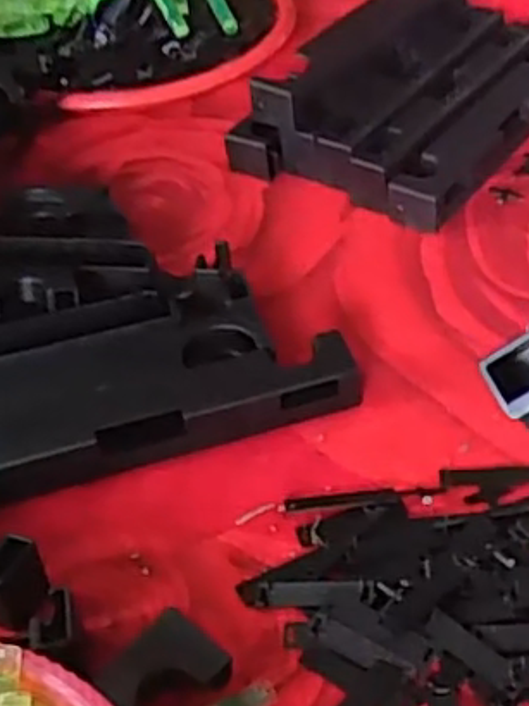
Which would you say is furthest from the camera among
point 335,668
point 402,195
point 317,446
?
point 402,195

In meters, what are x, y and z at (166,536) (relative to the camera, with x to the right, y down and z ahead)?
(-0.040, 0.076, 0.417)

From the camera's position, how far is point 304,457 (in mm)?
442

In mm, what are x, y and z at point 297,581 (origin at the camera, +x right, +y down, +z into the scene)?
(12, 88, 385)

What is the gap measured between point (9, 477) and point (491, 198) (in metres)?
0.305

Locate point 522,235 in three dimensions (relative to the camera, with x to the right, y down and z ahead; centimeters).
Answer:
(13.9, -6.3, 54.5)

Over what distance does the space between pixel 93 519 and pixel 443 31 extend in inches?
16.05

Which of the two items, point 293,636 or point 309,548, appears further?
point 309,548

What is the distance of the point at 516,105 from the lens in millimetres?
612

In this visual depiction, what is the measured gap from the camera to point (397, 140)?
0.577 metres

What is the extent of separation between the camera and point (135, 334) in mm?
475

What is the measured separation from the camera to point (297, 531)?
0.412m

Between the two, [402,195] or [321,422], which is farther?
[402,195]

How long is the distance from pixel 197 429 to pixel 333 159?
20.9 cm

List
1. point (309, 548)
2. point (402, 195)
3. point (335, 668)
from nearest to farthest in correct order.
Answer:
point (335, 668) → point (309, 548) → point (402, 195)

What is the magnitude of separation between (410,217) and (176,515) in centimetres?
22.4

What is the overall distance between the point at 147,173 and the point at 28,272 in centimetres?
15.1

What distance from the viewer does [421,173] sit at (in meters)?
0.565

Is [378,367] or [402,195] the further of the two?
[402,195]

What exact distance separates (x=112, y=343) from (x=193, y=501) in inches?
3.44

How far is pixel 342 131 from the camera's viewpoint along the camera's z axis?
0.590 metres

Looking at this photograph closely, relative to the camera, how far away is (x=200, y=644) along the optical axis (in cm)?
34.7

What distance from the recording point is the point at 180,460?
44.7 cm
